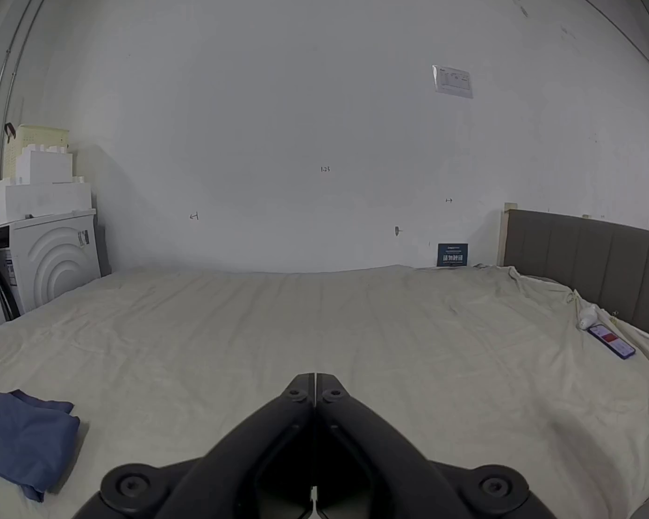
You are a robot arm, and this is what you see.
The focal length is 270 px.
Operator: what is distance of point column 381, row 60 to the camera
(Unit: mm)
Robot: 1035
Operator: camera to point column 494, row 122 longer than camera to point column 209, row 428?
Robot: Yes.
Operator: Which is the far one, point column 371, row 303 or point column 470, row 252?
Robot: point column 470, row 252
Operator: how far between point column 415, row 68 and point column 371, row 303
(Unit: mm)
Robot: 1154
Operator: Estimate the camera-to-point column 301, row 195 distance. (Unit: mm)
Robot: 1179
